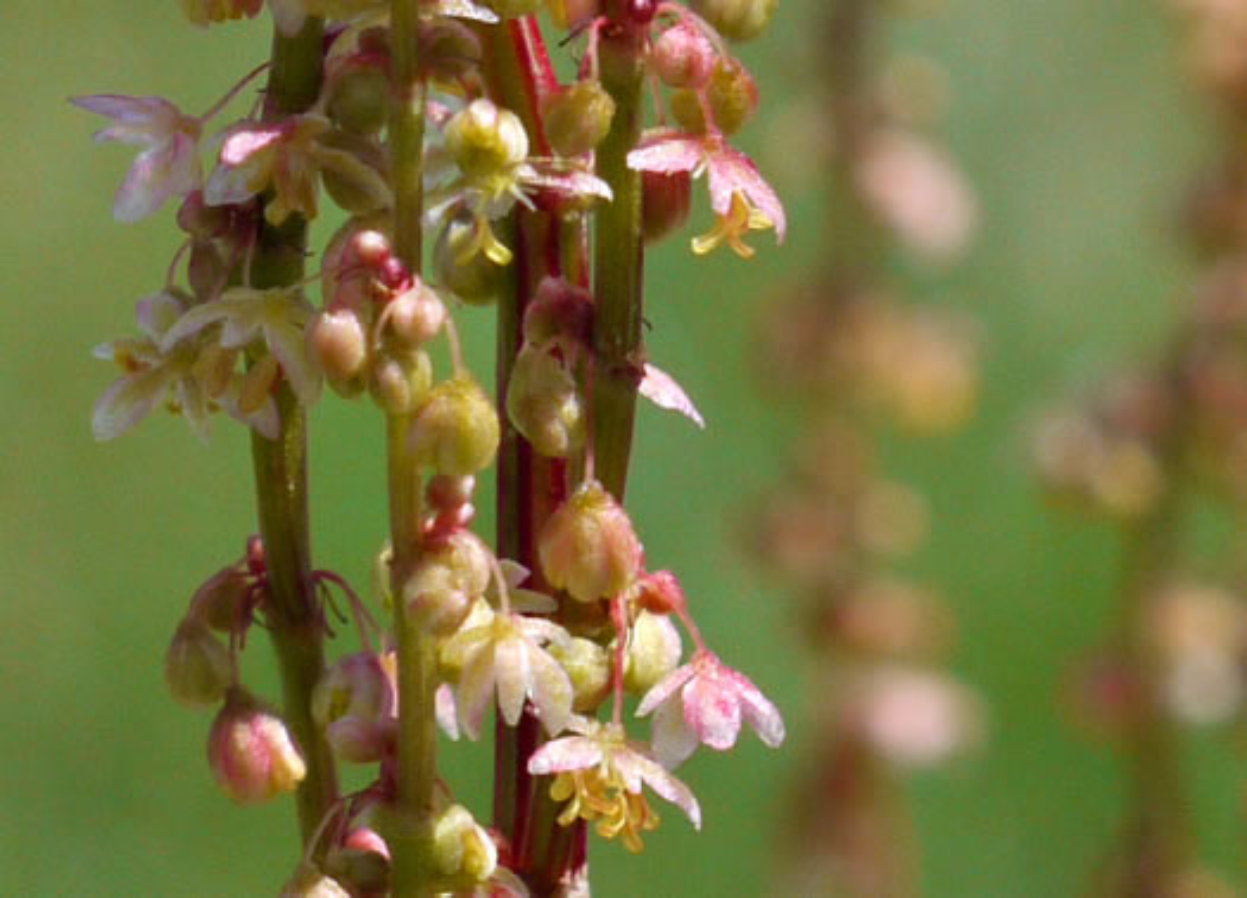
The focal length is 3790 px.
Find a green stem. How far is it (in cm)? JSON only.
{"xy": [288, 469], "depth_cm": 7.4}
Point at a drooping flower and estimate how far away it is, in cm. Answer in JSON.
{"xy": [288, 167], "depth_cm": 7.0}
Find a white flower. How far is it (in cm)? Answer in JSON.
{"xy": [260, 324], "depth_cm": 7.0}
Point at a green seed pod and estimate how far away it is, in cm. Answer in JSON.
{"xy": [457, 428], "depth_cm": 6.9}
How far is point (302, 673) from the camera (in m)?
0.076
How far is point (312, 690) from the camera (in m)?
0.076
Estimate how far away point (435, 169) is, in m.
0.073
